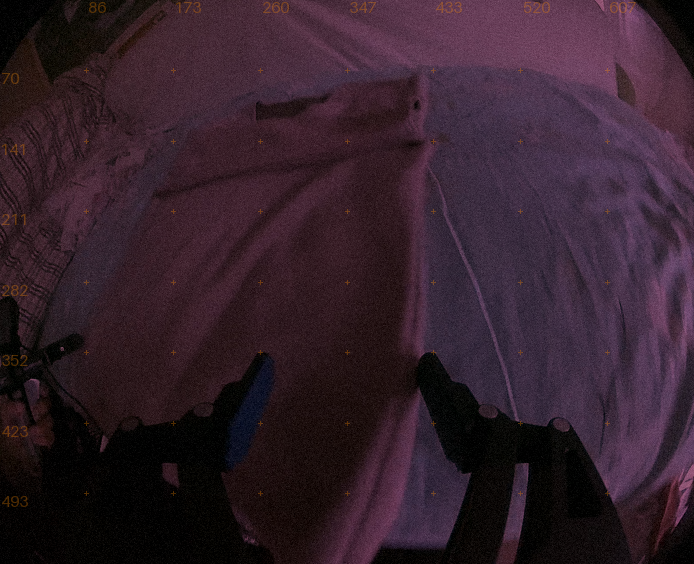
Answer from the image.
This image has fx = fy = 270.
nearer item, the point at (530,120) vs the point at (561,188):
The point at (561,188).
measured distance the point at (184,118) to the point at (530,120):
791 mm.
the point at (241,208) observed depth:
279 mm.
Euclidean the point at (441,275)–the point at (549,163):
201 mm.
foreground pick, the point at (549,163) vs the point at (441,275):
The point at (441,275).
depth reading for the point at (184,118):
553 mm.
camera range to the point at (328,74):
466 mm.
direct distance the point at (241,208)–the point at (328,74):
423 mm.
